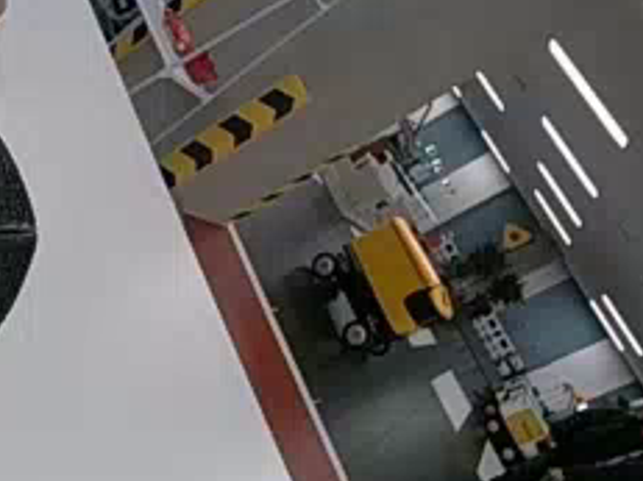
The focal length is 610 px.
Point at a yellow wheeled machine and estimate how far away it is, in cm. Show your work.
Pixel: (391, 293)
Endpoints: (356, 239), (405, 336)
Apparent size = sqrt((405 - 356)**2 + (336 - 239)**2) = 109 px
Physical size ~ 72.5 cm
Depth = focal length * physical size / apparent size = 610 * 72.5 / 109 = 405.7 cm
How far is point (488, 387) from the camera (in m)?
9.84
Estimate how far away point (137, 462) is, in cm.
35.8
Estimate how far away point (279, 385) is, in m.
2.81
